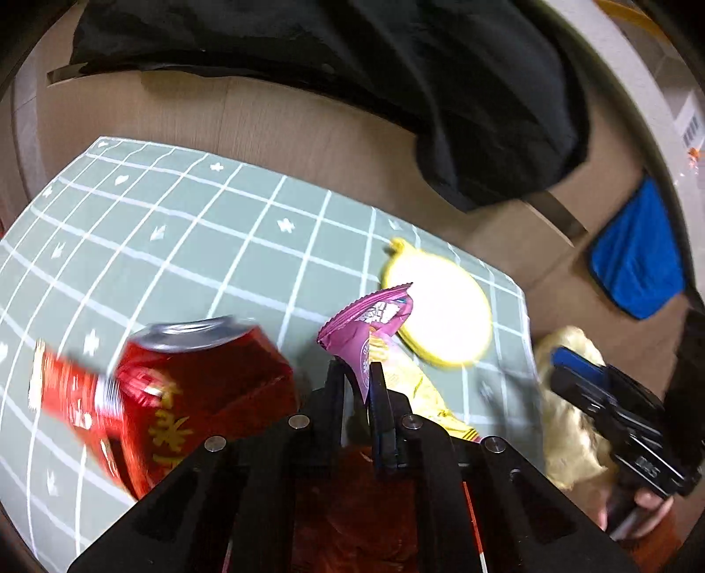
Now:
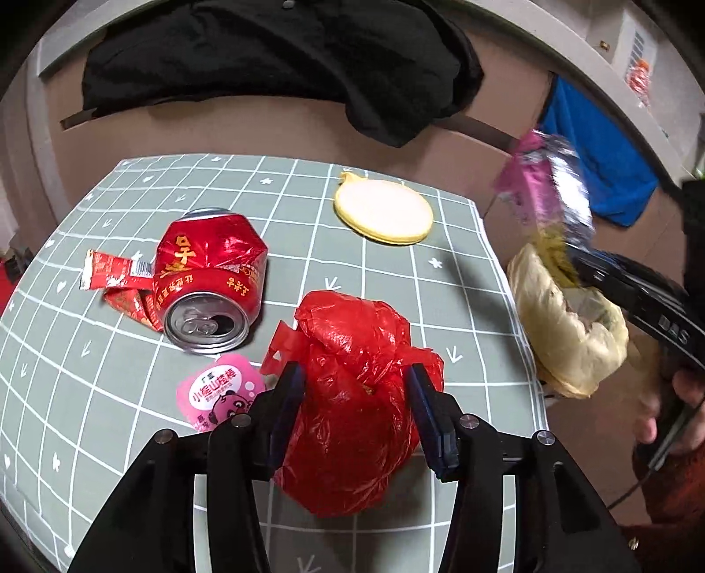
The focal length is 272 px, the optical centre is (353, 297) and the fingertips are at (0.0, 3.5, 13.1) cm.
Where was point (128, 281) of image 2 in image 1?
[93, 420]
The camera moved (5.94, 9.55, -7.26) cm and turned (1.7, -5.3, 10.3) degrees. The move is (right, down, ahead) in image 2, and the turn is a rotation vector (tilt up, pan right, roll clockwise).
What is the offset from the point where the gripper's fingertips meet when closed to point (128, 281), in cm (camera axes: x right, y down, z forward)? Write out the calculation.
In image 1: (93, 420)
Lens distortion: too large to triangulate
Depth ≈ 14.8 cm
Right of the camera ≈ -16.6 cm
Down from the camera ≈ -1.2 cm
From the fingertips = (right, down, depth) - fingertips = (-16.6, -1.2, 14.8) - (0.0, 3.5, 13.1) = (-16.6, -4.7, 1.7) cm
Would closing now pinch that exact spot? no
